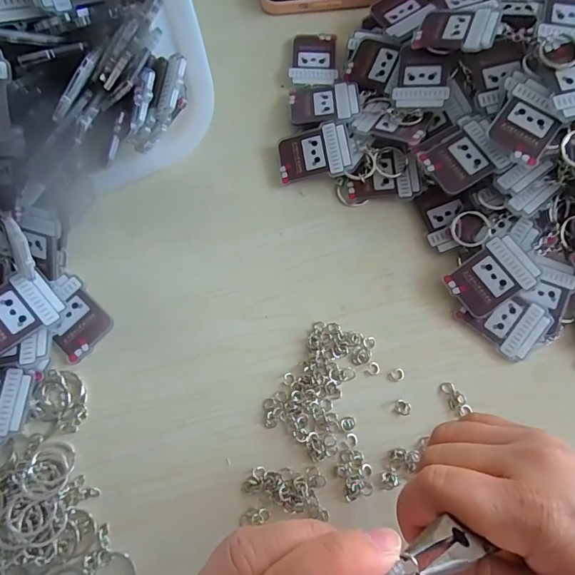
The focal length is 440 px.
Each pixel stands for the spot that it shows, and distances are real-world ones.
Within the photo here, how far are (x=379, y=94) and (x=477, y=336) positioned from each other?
0.625 feet

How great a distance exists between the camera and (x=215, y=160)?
31.5 centimetres

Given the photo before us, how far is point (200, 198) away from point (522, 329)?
23.3cm

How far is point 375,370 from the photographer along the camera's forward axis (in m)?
0.28

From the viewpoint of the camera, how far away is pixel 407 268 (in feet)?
0.99

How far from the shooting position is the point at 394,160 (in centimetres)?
31.8

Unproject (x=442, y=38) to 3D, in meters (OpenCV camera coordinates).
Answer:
(0.108, -0.173, 0.303)

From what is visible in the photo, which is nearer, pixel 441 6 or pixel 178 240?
pixel 178 240

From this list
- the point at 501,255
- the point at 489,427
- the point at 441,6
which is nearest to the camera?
the point at 489,427

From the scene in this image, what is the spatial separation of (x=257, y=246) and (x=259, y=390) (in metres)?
0.10

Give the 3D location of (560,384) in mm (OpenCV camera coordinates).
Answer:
(177, 63, 283)

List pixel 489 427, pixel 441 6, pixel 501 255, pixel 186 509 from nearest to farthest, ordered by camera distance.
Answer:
pixel 489 427, pixel 186 509, pixel 501 255, pixel 441 6

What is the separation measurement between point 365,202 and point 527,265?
0.12 m

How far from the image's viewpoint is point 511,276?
0.931 feet

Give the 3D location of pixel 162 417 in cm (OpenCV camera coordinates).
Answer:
(-7.9, 8.2, 27.4)

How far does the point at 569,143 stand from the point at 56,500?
379mm

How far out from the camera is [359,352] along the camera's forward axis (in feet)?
0.94

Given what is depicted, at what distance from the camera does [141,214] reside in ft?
0.95

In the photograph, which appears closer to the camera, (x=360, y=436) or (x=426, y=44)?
(x=360, y=436)

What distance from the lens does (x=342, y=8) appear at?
362 millimetres

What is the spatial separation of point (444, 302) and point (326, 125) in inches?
5.97

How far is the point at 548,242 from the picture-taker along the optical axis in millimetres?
290
